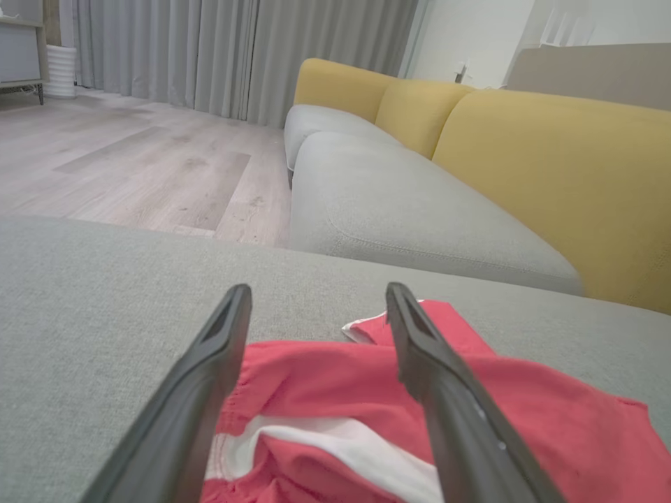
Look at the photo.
3 inches — is the garment at (x=540, y=434) closer than that to the camera? -> no
Range to the spot at pixel (x=608, y=42)? No need to be exact. Don't use digits. -> fifty-eight inches
Depth estimate for the spot at pixel (x=463, y=111), please. No need to be exact. Don't use digits. -> fifty-seven inches
